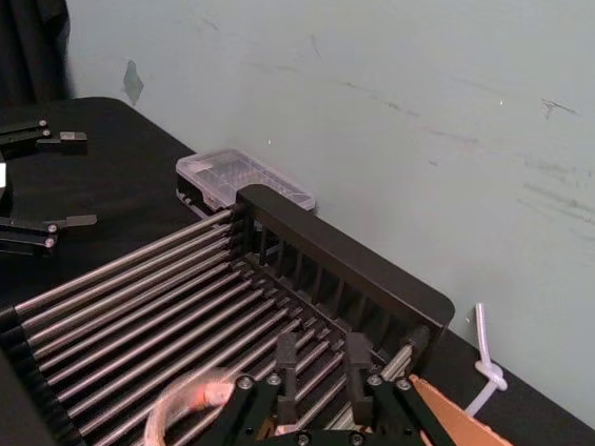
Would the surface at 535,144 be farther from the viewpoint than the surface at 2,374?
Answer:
yes
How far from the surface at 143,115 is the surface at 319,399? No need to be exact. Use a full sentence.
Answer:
The Euclidean distance from the surface at 319,399 to the surface at 143,115 measures 0.61 m.
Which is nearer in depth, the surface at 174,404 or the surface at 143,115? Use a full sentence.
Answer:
Comparing the surface at 174,404 with the surface at 143,115, the nearer to the camera is the surface at 174,404.
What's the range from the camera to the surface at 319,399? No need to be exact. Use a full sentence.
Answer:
The surface at 319,399 sits 0.31 m from the camera.
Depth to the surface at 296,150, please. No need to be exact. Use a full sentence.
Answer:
The estimated depth of the surface at 296,150 from the camera is 0.48 m.
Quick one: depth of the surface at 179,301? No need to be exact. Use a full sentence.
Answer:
Seen from the camera, the surface at 179,301 lies at a depth of 0.38 m.
